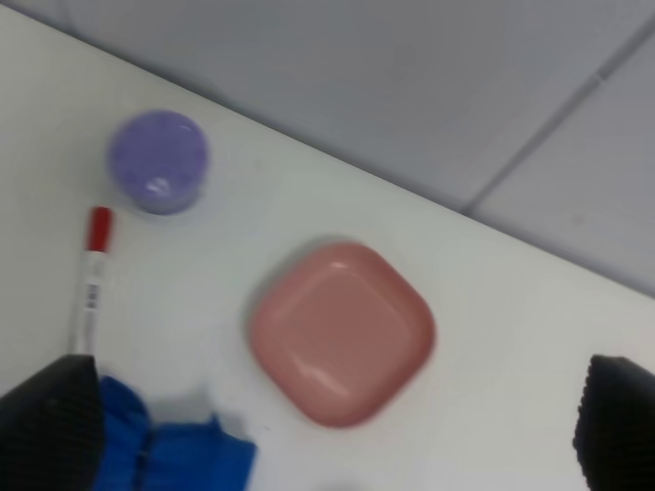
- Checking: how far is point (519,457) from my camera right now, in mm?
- 498mm
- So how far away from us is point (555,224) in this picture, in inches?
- 20.7in
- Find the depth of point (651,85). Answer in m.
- 0.354m
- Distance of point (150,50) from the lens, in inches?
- 21.2in
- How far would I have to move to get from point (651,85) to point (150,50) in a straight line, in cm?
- 39.2cm
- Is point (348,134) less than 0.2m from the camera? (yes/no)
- No
